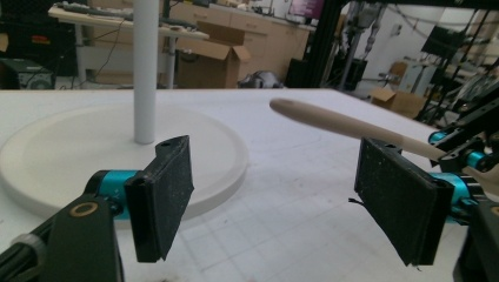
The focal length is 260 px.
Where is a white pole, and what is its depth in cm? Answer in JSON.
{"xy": [147, 85], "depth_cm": 22.4}
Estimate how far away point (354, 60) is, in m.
3.691
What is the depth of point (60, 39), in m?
2.141
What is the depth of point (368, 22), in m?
3.199
